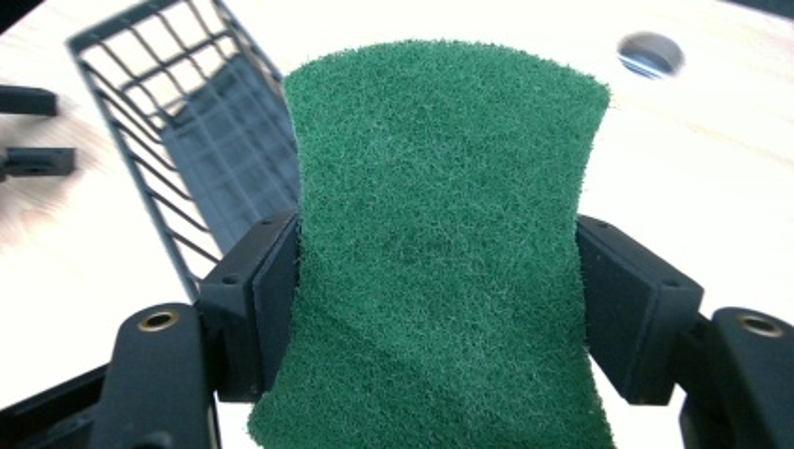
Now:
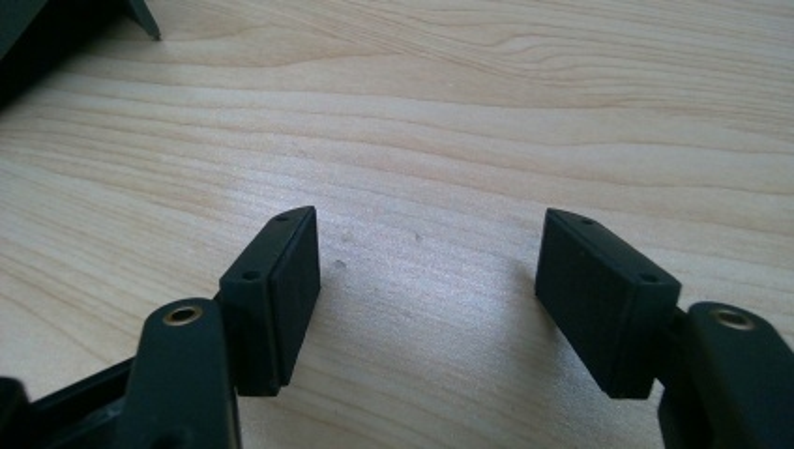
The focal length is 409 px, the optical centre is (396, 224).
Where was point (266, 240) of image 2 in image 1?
on the gripper
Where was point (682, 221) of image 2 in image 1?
out of view
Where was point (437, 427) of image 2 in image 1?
out of view
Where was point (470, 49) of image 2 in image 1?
hidden
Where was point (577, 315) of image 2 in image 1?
on the gripper
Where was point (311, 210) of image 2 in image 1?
on the gripper
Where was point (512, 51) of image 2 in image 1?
hidden
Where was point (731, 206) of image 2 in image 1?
out of view
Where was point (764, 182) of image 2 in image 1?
out of view
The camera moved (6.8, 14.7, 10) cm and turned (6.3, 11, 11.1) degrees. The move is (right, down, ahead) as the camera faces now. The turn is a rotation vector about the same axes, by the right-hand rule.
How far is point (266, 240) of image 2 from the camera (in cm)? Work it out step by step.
In image 1: it moves with the camera, so can't triangulate
Depth by eye: about 7.7 cm
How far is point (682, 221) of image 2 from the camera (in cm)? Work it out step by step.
In image 1: out of view, so can't triangulate
Depth by eye: about 11.8 cm
